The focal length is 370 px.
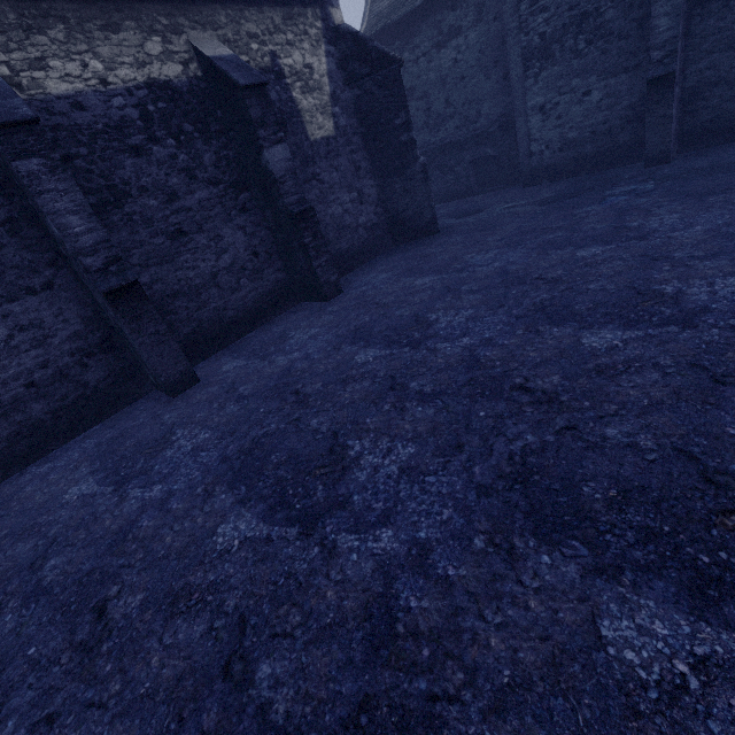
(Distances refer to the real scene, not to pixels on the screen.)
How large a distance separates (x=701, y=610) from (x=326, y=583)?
2.36m

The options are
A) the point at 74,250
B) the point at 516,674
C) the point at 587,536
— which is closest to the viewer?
the point at 516,674

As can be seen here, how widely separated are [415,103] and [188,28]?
1105 centimetres

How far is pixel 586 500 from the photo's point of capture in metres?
2.80

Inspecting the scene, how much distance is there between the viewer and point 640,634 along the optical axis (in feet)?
6.71

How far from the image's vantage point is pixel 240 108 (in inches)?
308

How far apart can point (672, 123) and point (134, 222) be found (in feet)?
45.7

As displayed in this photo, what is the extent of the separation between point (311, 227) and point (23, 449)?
723 centimetres

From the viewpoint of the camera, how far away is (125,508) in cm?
461

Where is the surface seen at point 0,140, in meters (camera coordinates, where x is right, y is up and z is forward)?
(-5.30, 3.27, 5.30)

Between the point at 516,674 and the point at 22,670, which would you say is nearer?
the point at 516,674

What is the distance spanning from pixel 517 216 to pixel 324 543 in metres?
11.0

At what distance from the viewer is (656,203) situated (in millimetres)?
8023

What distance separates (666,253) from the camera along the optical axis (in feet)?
19.3

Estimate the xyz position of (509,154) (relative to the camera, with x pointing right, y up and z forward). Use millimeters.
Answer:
(5735, 8614, 14859)

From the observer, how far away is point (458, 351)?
17.4 ft

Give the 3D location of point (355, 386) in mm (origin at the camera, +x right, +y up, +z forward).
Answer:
(-177, -278, 5391)

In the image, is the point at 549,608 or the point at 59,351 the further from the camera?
the point at 59,351

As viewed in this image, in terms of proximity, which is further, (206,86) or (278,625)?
(206,86)

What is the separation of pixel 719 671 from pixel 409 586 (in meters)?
1.68

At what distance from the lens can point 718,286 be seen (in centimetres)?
464

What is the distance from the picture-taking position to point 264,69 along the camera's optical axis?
888 cm

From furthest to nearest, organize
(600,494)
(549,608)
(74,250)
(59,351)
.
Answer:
(59,351) → (74,250) → (600,494) → (549,608)
